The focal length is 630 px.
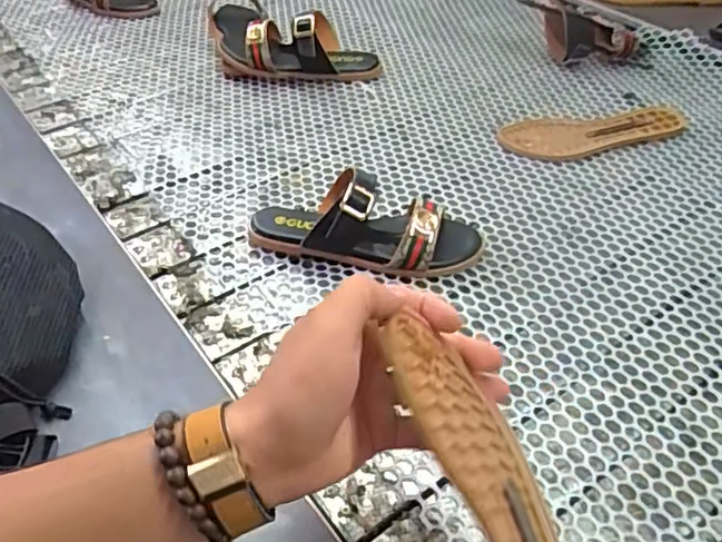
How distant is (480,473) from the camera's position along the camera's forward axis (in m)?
0.331

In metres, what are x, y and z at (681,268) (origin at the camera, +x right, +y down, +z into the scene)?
(0.309, -0.002, 0.618)

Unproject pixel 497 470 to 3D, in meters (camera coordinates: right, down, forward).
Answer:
(0.074, 0.108, 0.344)

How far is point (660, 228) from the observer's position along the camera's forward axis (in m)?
0.664

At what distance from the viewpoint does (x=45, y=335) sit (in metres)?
0.485

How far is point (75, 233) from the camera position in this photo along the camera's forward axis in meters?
0.604

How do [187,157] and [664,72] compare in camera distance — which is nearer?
[187,157]

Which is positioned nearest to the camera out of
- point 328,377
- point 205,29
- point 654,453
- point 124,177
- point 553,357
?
point 328,377

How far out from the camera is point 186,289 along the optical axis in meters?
0.596

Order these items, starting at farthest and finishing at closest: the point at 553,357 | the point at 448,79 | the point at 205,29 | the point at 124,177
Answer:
the point at 205,29
the point at 448,79
the point at 124,177
the point at 553,357

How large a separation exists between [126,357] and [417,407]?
27.0cm

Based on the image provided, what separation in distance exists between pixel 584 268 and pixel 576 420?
177mm

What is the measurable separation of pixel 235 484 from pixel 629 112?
0.711 meters

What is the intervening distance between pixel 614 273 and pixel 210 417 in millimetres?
441

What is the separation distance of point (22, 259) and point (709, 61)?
2.947 ft

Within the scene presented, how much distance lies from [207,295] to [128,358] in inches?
4.49

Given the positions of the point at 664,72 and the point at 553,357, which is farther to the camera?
the point at 664,72

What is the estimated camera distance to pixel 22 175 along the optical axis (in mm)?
689

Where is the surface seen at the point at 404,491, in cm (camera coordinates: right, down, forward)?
(3.1, 15.7, 45.0)

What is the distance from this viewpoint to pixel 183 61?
93.4 cm

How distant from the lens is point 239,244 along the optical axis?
636mm

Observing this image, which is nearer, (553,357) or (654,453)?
(654,453)

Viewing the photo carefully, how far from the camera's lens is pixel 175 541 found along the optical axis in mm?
316
